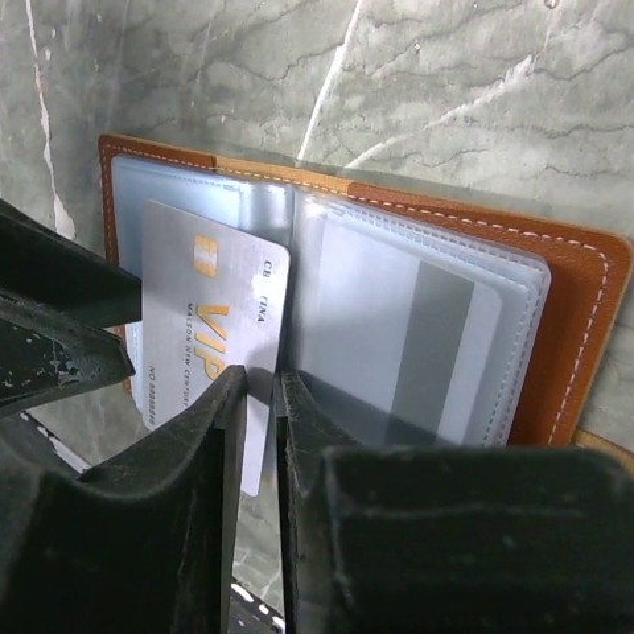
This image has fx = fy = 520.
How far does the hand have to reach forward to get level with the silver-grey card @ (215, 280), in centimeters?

approximately 2.0 centimeters

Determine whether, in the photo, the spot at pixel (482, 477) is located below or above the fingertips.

below

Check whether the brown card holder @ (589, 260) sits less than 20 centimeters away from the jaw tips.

yes

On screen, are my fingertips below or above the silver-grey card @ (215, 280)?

below

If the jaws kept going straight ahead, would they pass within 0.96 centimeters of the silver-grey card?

no

